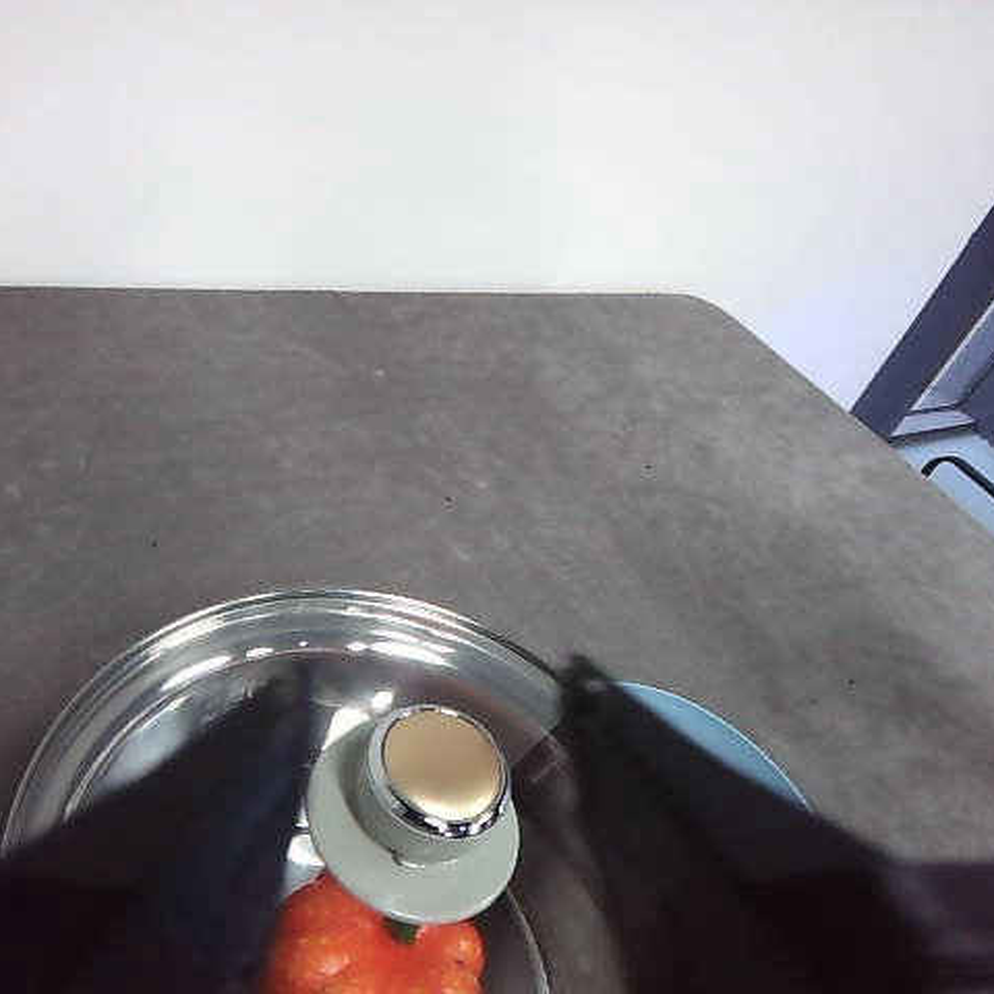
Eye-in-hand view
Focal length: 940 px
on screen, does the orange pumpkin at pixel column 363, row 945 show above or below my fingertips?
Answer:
below
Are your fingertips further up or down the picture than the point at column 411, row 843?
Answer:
up
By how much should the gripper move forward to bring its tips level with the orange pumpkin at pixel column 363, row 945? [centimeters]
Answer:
13.6
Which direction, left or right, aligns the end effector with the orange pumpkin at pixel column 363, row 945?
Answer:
left
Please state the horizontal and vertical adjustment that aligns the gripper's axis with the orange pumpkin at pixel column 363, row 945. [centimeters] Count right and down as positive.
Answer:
-2.6, 18.6
